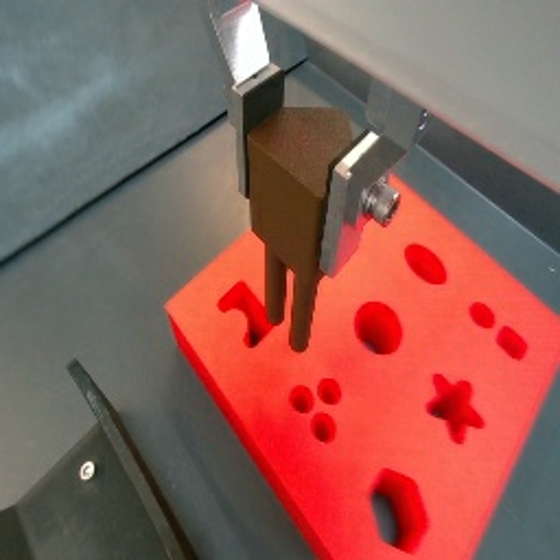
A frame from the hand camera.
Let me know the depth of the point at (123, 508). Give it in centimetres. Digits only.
24.0
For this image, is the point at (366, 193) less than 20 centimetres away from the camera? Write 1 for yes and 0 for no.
1
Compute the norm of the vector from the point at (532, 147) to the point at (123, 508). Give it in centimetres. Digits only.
27.3
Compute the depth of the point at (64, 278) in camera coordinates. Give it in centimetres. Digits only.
32.7
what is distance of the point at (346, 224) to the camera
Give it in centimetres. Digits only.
11.6
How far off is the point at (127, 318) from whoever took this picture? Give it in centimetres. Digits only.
31.3
